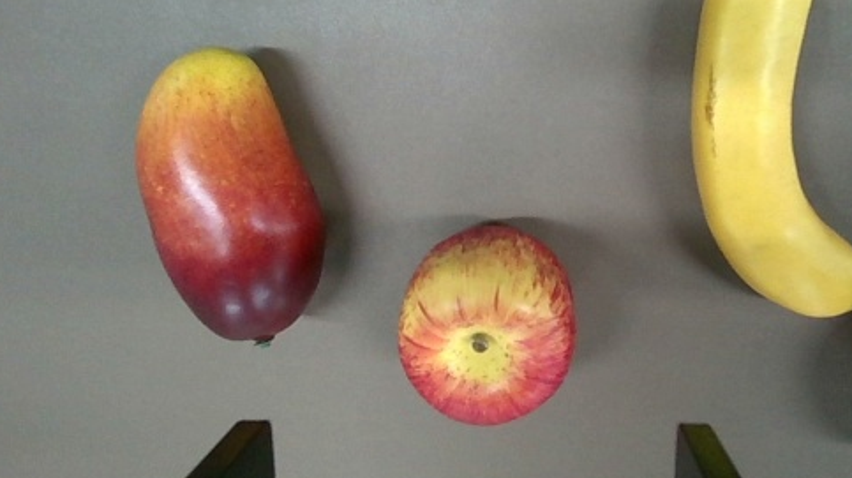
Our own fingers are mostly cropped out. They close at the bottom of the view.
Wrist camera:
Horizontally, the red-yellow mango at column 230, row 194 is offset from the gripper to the left.
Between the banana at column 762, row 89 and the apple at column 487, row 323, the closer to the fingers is the apple.
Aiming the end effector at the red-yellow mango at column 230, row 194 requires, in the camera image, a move up.
